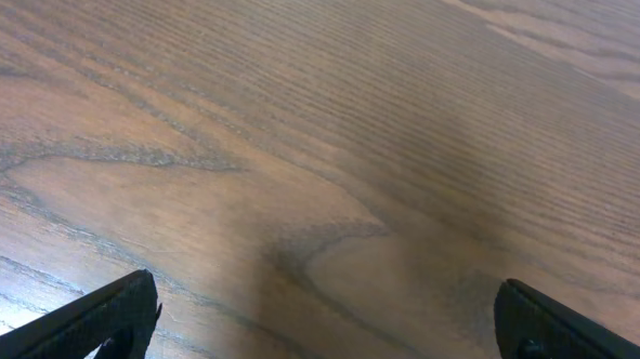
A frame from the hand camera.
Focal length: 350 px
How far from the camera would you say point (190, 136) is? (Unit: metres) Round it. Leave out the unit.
0.18
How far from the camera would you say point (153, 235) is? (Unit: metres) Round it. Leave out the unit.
0.16
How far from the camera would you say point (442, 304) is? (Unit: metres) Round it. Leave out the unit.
0.18
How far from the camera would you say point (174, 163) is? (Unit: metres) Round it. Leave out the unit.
0.17
